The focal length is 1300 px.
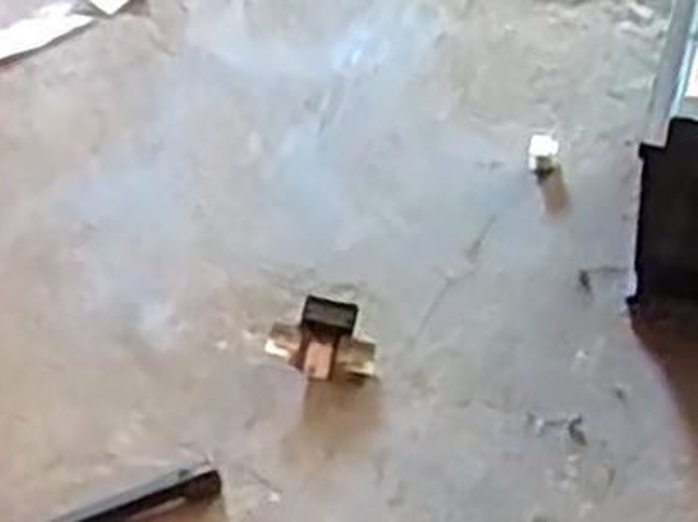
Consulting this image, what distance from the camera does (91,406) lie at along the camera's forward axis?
89.0 centimetres

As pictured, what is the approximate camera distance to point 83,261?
0.971 m

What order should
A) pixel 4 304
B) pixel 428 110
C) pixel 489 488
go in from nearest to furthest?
1. pixel 489 488
2. pixel 4 304
3. pixel 428 110

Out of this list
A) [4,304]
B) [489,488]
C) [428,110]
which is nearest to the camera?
[489,488]

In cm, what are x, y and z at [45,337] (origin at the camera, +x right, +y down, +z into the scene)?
(-21.0, 5.3, 91.9)

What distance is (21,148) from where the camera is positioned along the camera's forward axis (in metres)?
1.054

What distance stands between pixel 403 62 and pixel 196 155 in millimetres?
187

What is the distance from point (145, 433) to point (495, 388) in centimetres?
23.6

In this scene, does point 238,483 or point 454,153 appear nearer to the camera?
point 238,483

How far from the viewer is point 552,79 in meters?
1.062

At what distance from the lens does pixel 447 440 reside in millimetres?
851

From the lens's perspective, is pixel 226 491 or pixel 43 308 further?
pixel 43 308

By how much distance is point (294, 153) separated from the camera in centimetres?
100.9

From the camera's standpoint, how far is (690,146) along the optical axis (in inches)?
29.32

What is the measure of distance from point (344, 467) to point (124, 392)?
165 mm

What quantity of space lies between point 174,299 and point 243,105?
192mm

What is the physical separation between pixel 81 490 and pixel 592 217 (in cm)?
41.0

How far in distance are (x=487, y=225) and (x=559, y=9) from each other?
0.245m

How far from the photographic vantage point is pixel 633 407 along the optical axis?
2.732ft

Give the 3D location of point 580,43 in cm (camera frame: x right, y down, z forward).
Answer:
(19.3, -18.1, 107.3)

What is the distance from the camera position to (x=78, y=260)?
97.4 cm

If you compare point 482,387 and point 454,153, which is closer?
point 482,387

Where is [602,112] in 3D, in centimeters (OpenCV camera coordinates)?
(20.1, -11.8, 102.1)
